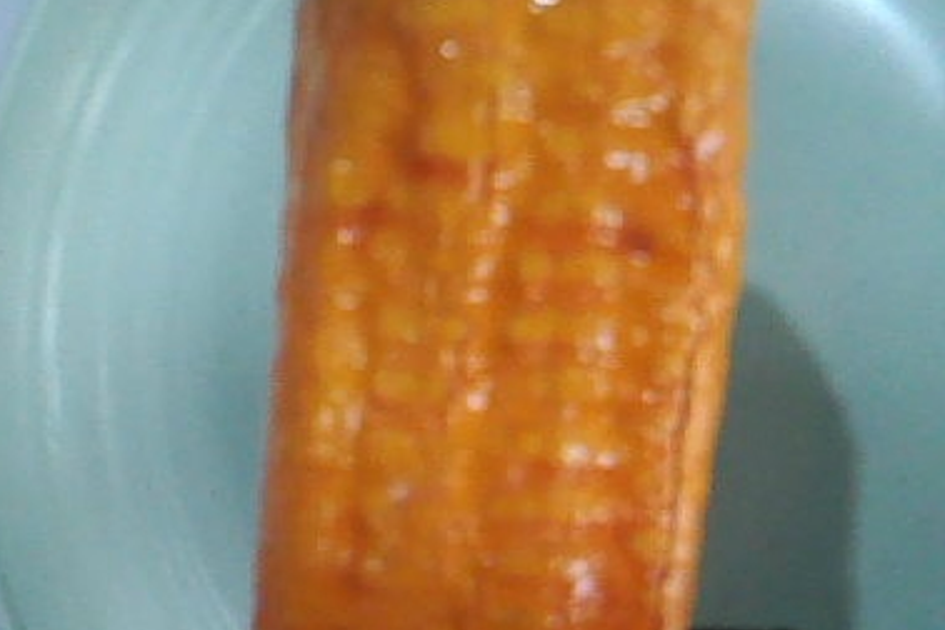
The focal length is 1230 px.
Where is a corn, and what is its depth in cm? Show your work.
Pixel: (491, 458)
Endpoints: (274, 410), (713, 445)
Span in pixels = √((713 - 274)² + (445 - 410)²) = 440 px
True span ≈ 3.3 cm
Distance from the camera = focal length × true span / span in pixels = 1230 × 3.3 / 440 = 9.2 cm
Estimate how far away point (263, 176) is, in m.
0.191
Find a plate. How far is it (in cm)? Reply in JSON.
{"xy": [928, 331], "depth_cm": 15.8}
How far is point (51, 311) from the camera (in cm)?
19.4
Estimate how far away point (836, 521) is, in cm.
16.0
